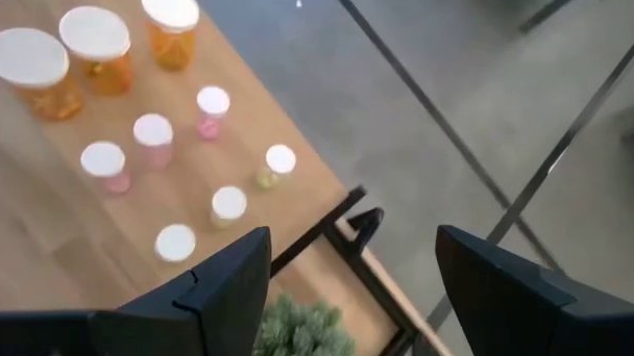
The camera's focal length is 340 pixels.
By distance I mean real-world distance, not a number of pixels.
**How far is the point at column 609, row 47 away from the point at column 454, row 338?**
3.01 m

**How distant is the point at column 482, row 130 from the point at column 577, row 181?**
0.84 m

**Which object, the point at column 458, row 348 or the point at column 482, row 130, has more distance to the camera?**
The point at column 482, row 130

**Give the depth of the point at column 628, row 81 relative to the camera.**
2.81 m

**Along the viewing direction, how far away is the point at column 107, row 27?**
0.27 m

**Camera-to-point at column 454, row 338 range?**
1.50 m

**Measure the straight-line distance from the point at column 458, row 348 to the point at column 628, row 81.**
2.91 m

